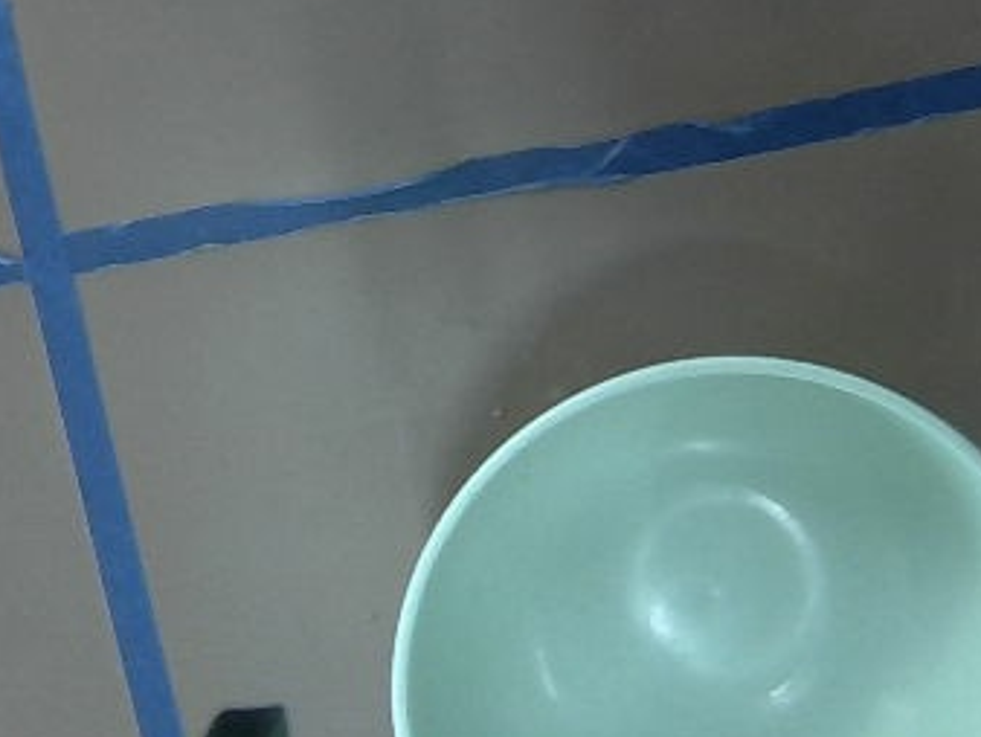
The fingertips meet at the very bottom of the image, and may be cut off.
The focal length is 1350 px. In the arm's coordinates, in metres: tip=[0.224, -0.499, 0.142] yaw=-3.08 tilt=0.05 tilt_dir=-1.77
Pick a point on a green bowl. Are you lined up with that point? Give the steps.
Green bowl: pixel (738, 665)
Spot straight below the gripper: (641, 469)
Error right in the picture ≈ 0.022 m
Error up in the picture ≈ -0.048 m
Picture right, in the arm's axes = (cos(yaw), sin(yaw)) = (cos(-3.08), sin(-3.08)) = (-0.998, -0.062)
Picture up, in the arm's axes = (-sin(yaw), cos(yaw)) = (0.062, -0.998)
Move = error right × picture right + error up × picture up = 0.022 × (-0.998, -0.062) + (-0.048) × (0.062, -0.998) = (-0.025, 0.047) m
New position = tip + move = (0.224, -0.499) + (-0.025, 0.047) = (0.199, -0.452) m
Distance to move = √((-0.025)² + 0.047²) = 0.053 m
Lined up (within 0.02 m)? 0.053 ≥ 0.02, so no
